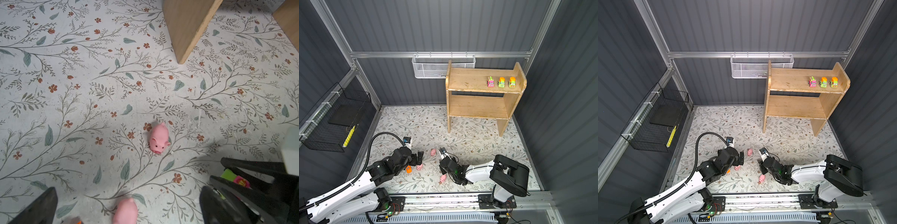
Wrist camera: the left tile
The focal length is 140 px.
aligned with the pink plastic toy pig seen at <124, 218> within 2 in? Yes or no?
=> No
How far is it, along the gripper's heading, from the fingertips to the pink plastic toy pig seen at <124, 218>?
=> 0.051 m
